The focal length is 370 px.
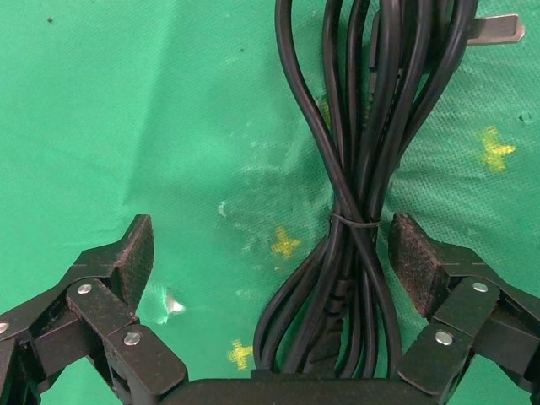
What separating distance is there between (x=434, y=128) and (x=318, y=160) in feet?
0.152

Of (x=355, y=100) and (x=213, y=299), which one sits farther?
(x=213, y=299)

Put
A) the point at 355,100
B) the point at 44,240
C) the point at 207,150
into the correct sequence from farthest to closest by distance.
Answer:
the point at 44,240
the point at 207,150
the point at 355,100

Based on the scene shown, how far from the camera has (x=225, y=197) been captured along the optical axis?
0.171 metres

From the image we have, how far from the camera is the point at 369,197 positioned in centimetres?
14.4

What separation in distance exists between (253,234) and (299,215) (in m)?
0.024

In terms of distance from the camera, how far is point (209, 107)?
16.8cm

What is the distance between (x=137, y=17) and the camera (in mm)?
170

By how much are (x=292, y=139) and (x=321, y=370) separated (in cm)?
10.4

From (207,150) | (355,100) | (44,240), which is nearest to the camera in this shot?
(355,100)

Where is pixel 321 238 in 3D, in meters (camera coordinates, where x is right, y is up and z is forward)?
(0.023, -0.016, 0.164)

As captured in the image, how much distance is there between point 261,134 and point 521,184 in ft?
0.339

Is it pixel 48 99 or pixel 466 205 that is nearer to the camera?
pixel 466 205

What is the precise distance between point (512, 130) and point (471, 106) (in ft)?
0.056

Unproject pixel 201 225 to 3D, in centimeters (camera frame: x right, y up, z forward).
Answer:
(-3.4, -1.1, 17.9)

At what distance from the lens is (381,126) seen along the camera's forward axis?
0.135 m

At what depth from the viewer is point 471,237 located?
0.151 metres

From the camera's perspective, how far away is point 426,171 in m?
0.151

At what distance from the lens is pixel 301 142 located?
0.159 metres

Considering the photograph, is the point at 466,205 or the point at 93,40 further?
the point at 93,40

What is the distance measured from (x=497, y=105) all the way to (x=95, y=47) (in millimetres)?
180

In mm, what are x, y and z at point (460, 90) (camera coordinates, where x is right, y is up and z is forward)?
(72, 43, 144)

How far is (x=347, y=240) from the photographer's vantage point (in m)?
0.150
